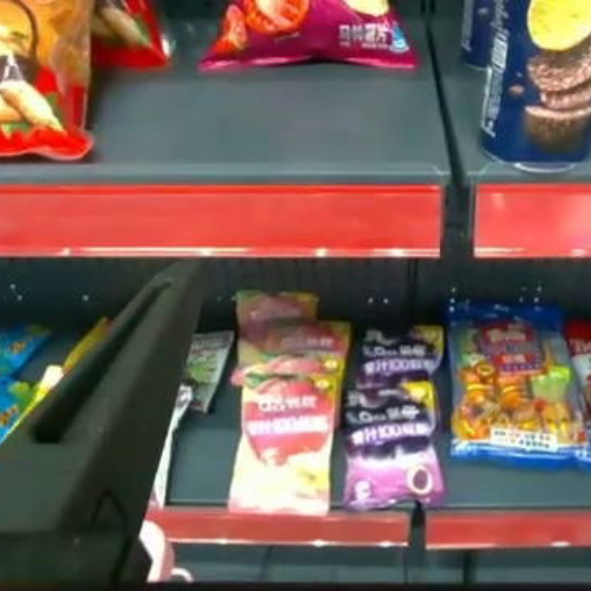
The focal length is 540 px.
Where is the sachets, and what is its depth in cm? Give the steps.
Location: (393, 411)
Endpoints: (343, 416), (435, 416)
Size in pixels = 435 - 343 = 92 px
Real size ≈ 10.8 cm
Depth = focal length * real size / size in pixels = 540 * 10.8 / 92 = 63.4 cm
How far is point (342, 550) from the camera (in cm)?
62.9
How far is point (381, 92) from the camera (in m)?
0.38
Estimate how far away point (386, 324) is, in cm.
75.4
